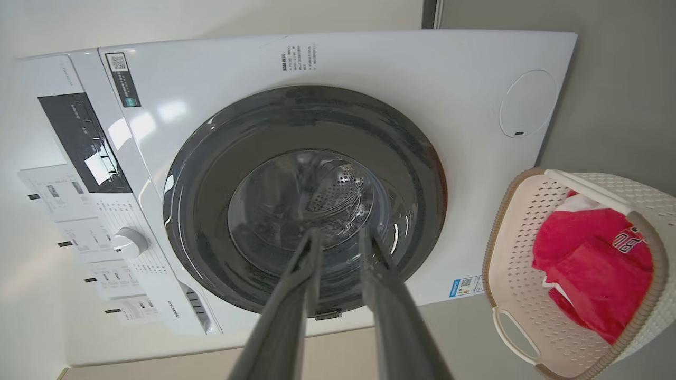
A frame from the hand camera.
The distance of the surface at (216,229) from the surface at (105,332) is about 1166 millimetres.
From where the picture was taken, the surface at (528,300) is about 472 millimetres away.
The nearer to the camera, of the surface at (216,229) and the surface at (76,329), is the surface at (216,229).
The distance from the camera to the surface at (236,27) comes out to 651 millimetres.
